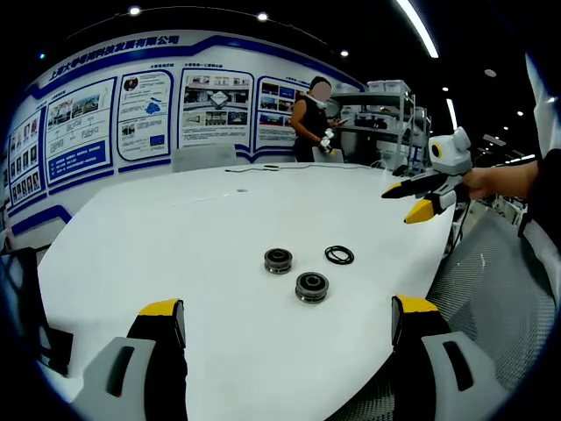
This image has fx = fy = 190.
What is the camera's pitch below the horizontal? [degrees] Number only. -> 22
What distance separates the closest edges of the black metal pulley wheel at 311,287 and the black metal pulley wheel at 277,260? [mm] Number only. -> 32
